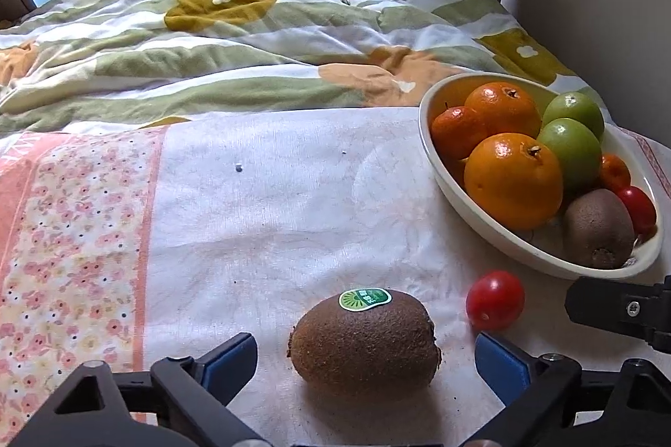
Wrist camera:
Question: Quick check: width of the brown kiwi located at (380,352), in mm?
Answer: Around 35 mm

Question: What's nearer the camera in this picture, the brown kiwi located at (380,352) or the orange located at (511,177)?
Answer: The brown kiwi

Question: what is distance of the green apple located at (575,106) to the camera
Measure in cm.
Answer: Around 25.9 cm

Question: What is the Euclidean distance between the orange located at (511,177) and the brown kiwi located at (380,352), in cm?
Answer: Around 12.2 cm

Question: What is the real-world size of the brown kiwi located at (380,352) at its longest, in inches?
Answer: Around 2.4 in

